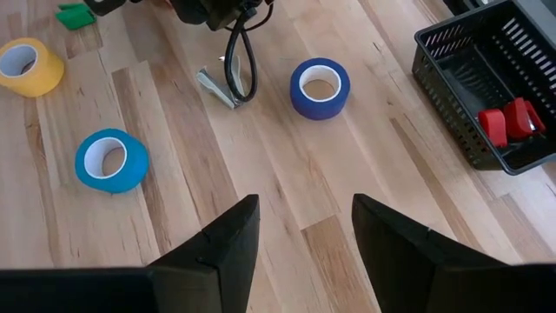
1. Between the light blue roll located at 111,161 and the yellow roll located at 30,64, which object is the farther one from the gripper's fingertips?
the yellow roll
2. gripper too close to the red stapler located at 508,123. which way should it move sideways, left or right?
left
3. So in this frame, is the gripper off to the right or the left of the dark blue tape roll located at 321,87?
left
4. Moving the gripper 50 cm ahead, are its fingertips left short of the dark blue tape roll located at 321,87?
no
